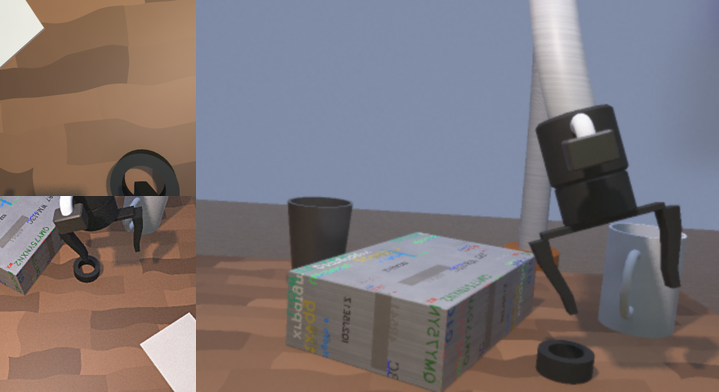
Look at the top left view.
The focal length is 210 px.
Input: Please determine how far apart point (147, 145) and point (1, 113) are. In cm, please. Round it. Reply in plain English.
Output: The straight-line distance between point (147, 145) and point (1, 113) is 15 cm.
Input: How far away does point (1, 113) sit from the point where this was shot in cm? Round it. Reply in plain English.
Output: The camera is separated from point (1, 113) by 22 cm.
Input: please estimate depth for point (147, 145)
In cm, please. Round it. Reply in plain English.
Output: In this image, the depth of point (147, 145) is roughly 18 cm.
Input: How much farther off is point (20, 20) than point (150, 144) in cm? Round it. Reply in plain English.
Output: How much farther point (20, 20) is than point (150, 144) from the camera: 4 cm.
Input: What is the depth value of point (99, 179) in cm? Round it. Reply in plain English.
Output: The z-distance from the camera to point (99, 179) is 19 cm.
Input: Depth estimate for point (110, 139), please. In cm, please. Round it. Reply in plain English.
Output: From the look of it, point (110, 139) is 19 cm from the camera.
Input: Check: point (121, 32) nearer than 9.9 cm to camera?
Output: No
